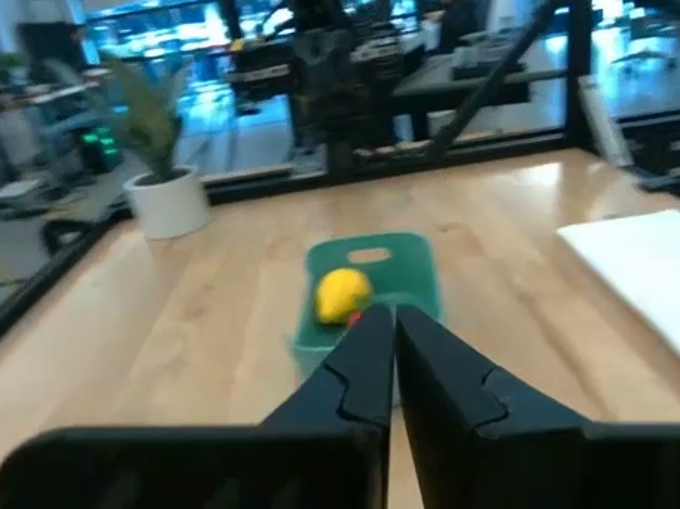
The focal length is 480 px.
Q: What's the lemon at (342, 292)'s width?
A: Width-wise, the lemon at (342, 292) comes in at 5 cm.
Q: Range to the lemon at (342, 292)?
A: The lemon at (342, 292) sits 39 cm from the camera.
